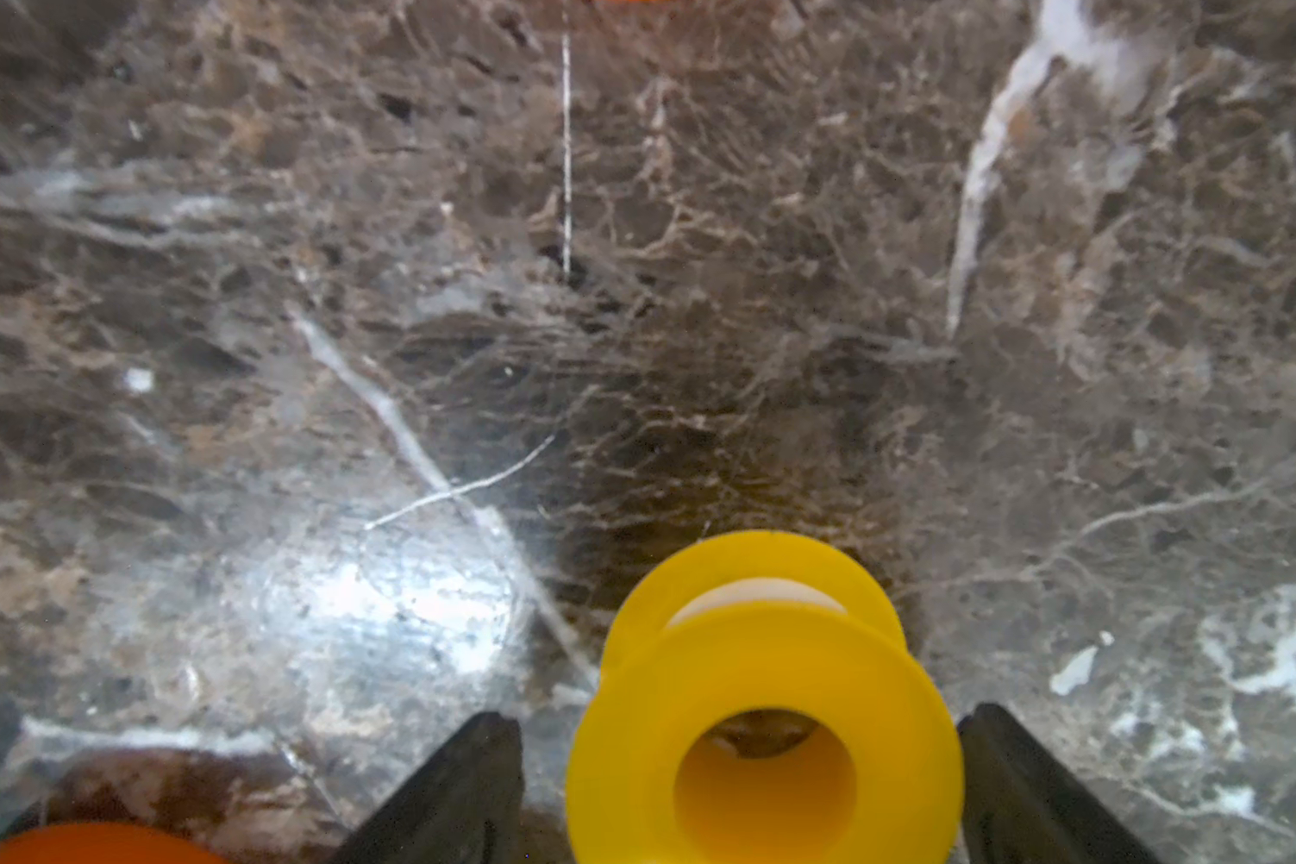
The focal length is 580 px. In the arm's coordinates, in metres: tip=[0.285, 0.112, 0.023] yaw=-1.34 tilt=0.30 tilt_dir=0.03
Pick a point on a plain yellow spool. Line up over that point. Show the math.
Plain yellow spool: at (764, 780)
Where the gripper would land: (735, 682)
Offset right in the picture ≈ 0.005 m
Offset up in the picture ≈ -0.014 m
Picture right, in the arm's axes = (cos(yaw), sin(yaw)) = (cos(-1.34), sin(-1.34)) = (0.229, -0.973)
Picture up, in the arm's axes = (-sin(yaw), cos(yaw)) = (0.973, 0.229)
Move = offset right * picture right + offset up * picture up = 0.005 * (0.229, -0.973) + (-0.014) * (0.973, 0.229) = (-0.012, -0.008) m
Goal = tip + move = (0.285, 0.112) + (-0.012, -0.008) = (0.273, 0.104) m
Length of the move = sqrt((-0.012)^2 + (-0.008)^2) = 0.014 m
Already lined up (within 0.02 m)? 0.014 < 0.02, so yes
